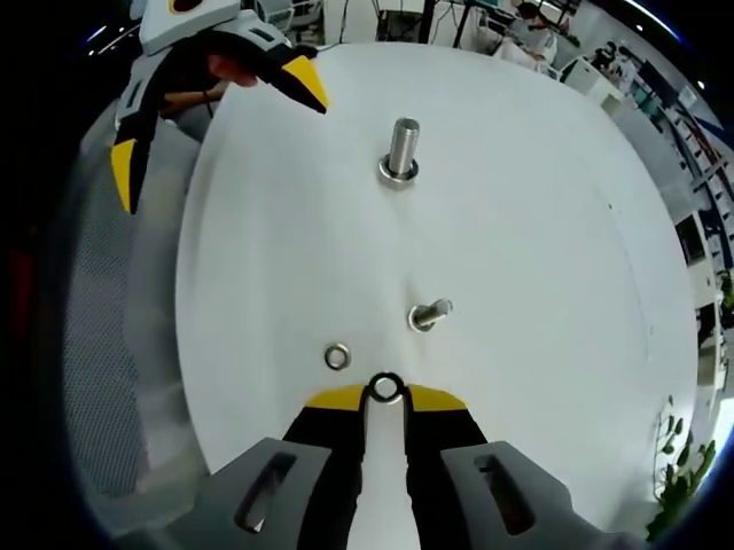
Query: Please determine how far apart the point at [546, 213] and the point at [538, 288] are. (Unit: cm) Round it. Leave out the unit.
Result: 10
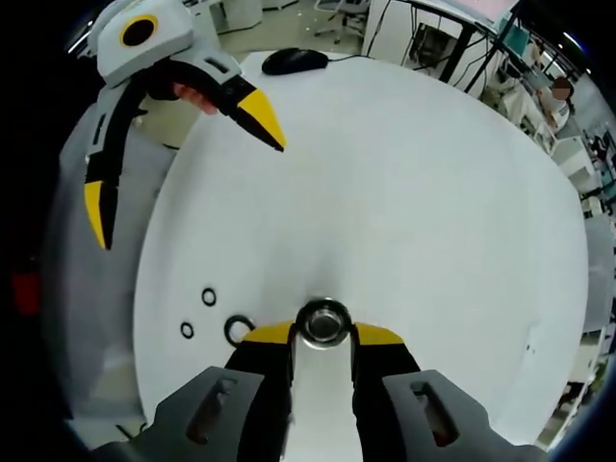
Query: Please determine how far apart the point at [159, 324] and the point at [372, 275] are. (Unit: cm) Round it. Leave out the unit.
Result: 24
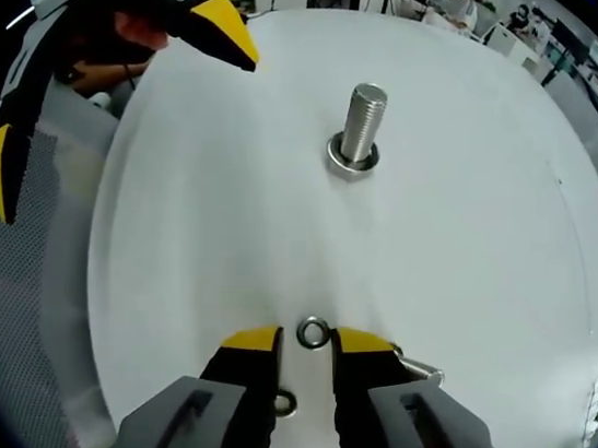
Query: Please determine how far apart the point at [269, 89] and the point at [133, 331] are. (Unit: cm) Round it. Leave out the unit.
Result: 24
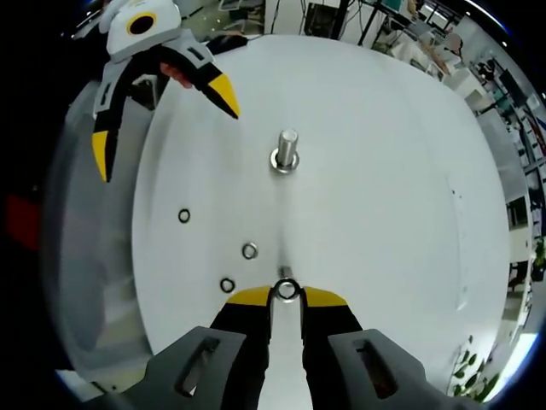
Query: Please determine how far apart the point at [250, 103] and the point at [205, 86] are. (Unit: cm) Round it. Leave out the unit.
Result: 13
